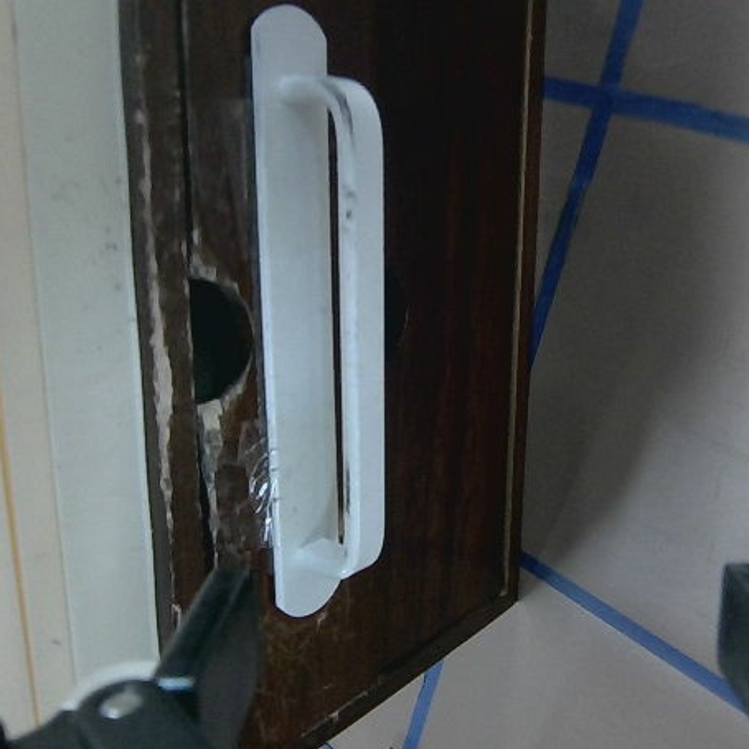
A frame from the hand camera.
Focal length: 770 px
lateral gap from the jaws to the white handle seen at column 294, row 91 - left by 5.4 cm
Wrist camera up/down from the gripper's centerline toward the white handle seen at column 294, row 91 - up
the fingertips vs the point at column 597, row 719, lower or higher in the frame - higher
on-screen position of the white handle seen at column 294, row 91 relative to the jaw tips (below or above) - above
